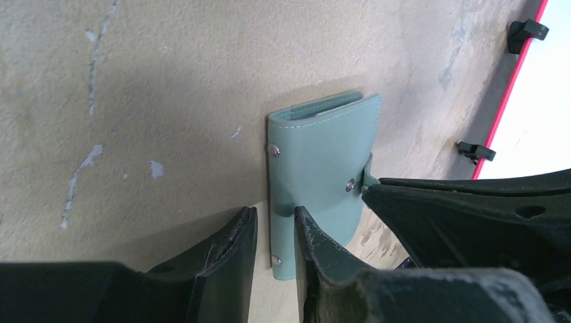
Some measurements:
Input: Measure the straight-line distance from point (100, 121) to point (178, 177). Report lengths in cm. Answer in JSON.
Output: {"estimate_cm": 3.6}
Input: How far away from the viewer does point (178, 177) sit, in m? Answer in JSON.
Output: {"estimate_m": 0.118}
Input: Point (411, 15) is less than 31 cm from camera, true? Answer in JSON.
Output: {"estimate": true}
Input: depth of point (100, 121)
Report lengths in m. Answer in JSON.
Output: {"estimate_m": 0.092}
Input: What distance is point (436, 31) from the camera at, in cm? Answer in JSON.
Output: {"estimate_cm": 22.7}
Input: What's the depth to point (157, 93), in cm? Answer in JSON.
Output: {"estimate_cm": 10.0}
